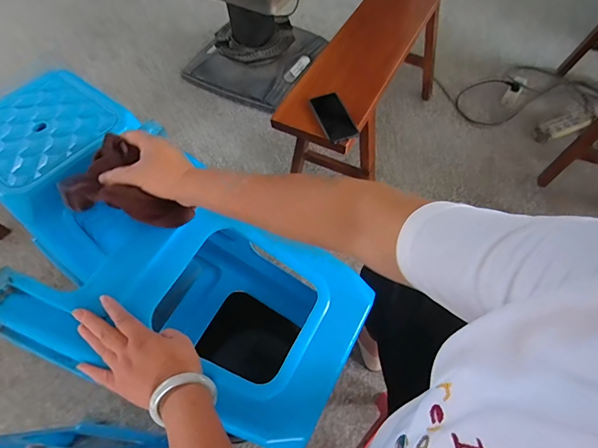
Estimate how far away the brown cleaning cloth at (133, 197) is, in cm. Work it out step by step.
Endpoints: (105, 136), (193, 218)
Physical size ≈ 15.6 cm
Size in pixels = √((193 - 105)² + (218 - 136)²) = 120 px
Focal length ≈ 380 px
Distance = focal length · physical size / size in pixels = 380 · 15.6 / 120 = 49.4 cm
